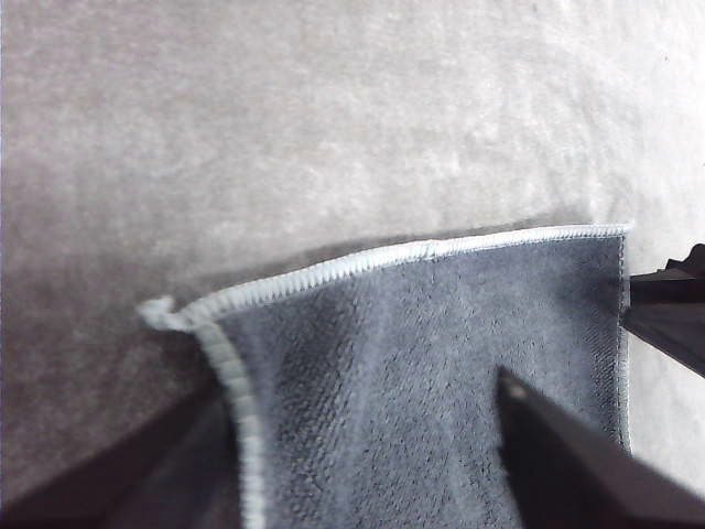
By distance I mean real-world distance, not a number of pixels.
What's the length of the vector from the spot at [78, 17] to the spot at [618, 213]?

Approximately 30.8 cm.

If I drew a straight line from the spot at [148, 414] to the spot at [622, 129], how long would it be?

Approximately 34.0 cm.

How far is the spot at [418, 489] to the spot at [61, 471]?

Approximately 11.3 cm.

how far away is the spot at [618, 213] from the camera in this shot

Approximately 32.1 cm.

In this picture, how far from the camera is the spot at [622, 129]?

Approximately 33.9 cm.

